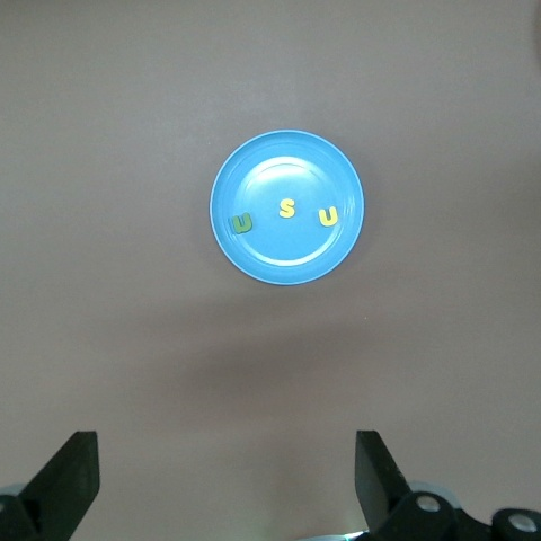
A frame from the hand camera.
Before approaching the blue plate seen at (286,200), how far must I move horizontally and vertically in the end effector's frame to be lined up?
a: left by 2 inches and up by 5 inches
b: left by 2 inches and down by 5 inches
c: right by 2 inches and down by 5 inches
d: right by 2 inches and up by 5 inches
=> d
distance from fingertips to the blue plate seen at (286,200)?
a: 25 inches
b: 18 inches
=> b
